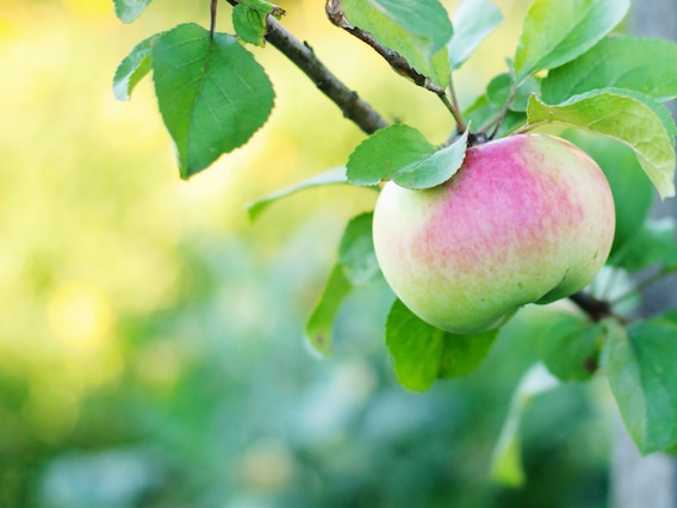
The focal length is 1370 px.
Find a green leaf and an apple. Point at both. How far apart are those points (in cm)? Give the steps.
Green leaf: at (207, 94), depth ≈ 41.1 cm
Apple: at (495, 233), depth ≈ 42.0 cm
Gap across the image ≈ 9.6 cm
Depth gap = 42.0 − 41.1 = 0.9 cm
Straight-line distance = √(gap across the image² + depth gap²) = √(9.6² + 0.9²) = 9.6 cm
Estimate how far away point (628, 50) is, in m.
0.481
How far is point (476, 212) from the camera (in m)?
0.421
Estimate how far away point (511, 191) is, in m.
0.421
